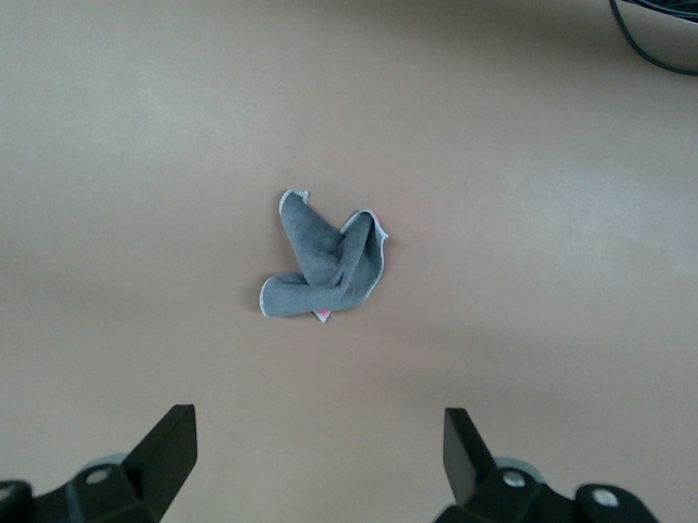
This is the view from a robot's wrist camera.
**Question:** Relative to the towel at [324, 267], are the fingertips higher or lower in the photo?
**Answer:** lower

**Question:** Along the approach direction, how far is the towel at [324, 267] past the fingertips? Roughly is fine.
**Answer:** 36cm

